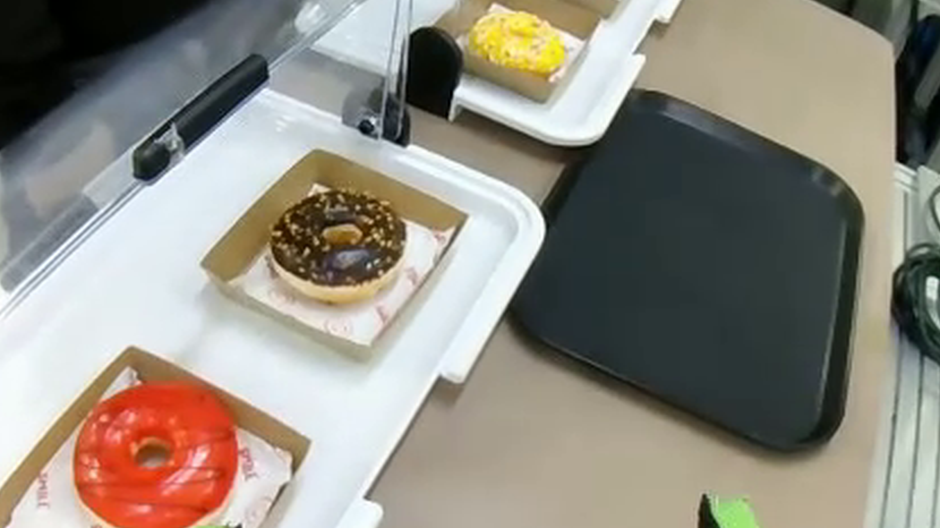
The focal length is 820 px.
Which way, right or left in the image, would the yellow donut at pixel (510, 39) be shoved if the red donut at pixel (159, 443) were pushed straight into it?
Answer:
right
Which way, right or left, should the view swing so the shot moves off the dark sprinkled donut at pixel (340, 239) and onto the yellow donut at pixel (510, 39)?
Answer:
right
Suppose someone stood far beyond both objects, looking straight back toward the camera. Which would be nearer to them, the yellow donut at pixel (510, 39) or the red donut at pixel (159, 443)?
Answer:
the yellow donut
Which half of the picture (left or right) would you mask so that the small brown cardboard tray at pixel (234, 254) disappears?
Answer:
left
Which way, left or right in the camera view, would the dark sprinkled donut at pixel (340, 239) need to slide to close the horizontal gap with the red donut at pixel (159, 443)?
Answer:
left
